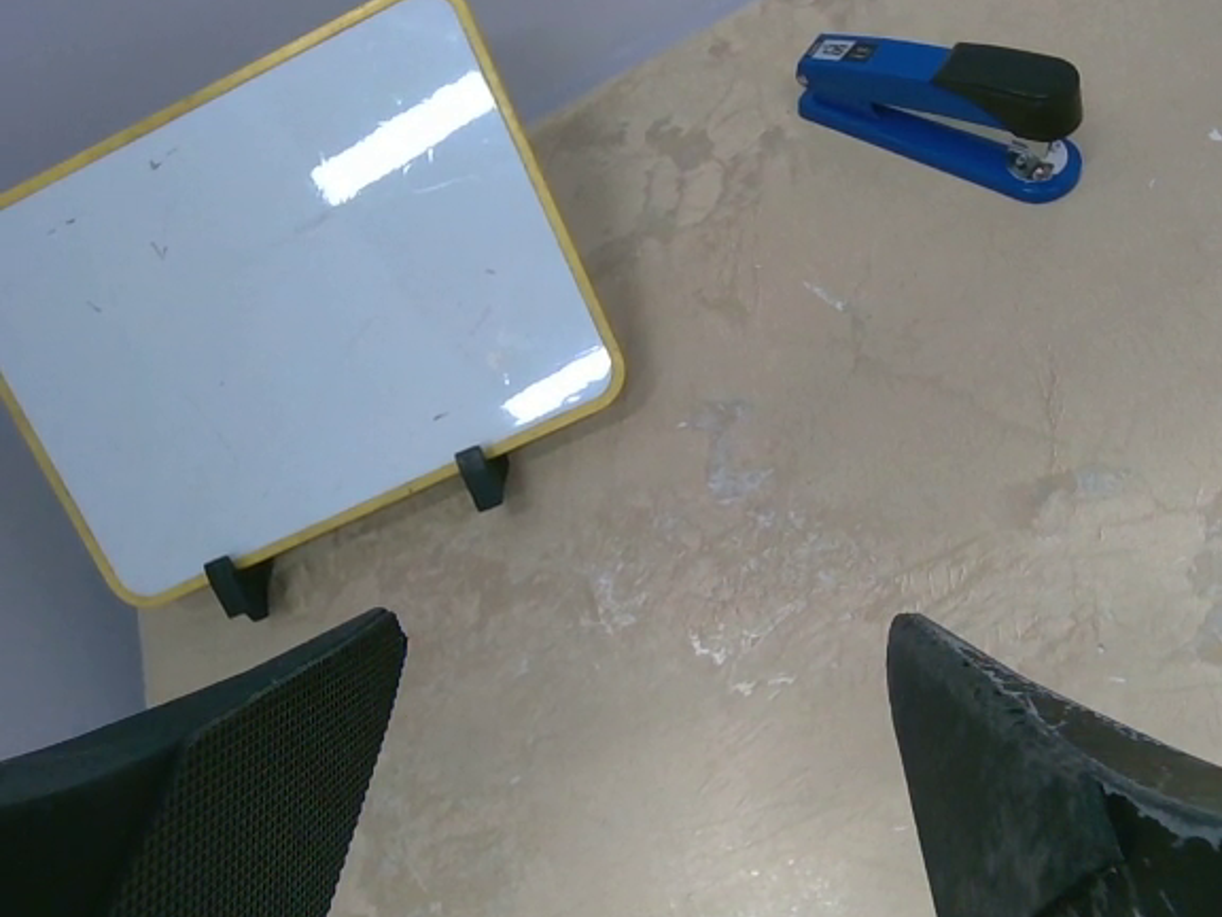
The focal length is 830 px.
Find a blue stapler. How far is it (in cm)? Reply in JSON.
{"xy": [875, 88], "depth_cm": 40.9}
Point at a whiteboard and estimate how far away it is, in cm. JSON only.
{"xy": [293, 296], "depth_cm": 40.1}
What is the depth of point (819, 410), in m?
0.40
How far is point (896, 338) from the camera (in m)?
0.40
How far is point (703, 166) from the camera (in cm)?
46.7
